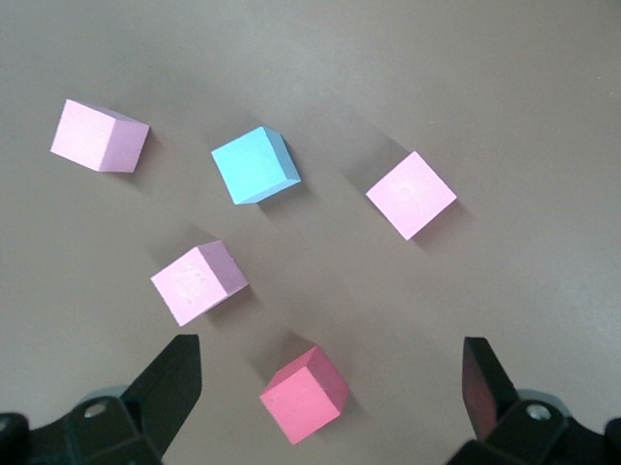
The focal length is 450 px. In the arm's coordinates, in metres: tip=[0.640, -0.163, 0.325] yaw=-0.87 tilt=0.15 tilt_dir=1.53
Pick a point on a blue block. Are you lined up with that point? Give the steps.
Blue block: pixel (255, 162)
Spot straight below the gripper: (384, 253)
Offset right in the image ≈ -0.122 m
Offset up in the image ≈ 0.097 m
Image right, in the arm's axes = (cos(yaw), sin(yaw)) = (cos(-0.87), sin(-0.87)) = (0.645, -0.764)
Image up, in the arm's axes = (-sin(yaw), cos(yaw)) = (0.764, 0.645)
Move = offset right × image right + offset up × image up = -0.122 × (0.645, -0.764) + 0.097 × (0.764, 0.645) = (-0.005, 0.156) m
Goal = tip + move = (0.640, -0.163) + (-0.005, 0.156) = (0.635, -0.007) m
Distance to move = √((-0.005)² + 0.156²) = 0.156 m
Lined up (within 0.02 m)? 0.156 ≥ 0.02, so no
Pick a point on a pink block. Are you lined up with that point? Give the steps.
Pink block: pixel (305, 395)
Spot straight below the gripper: (384, 253)
Offset right in the image ≈ -0.077 m
Offset up in the image ≈ -0.134 m
Image right, in the arm's axes = (cos(yaw), sin(yaw)) = (cos(-0.87), sin(-0.87)) = (0.645, -0.764)
Image up, in the arm's axes = (-sin(yaw), cos(yaw)) = (0.764, 0.645)
Move = offset right × image right + offset up × image up = -0.077 × (0.645, -0.764) + (-0.134) × (0.764, 0.645) = (-0.152, -0.028) m
Goal = tip + move = (0.640, -0.163) + (-0.152, -0.028) = (0.488, -0.191) m
Distance to move = √((-0.152)² + (-0.028)²) = 0.155 m
Lined up (within 0.02 m)? 0.155 ≥ 0.02, so no
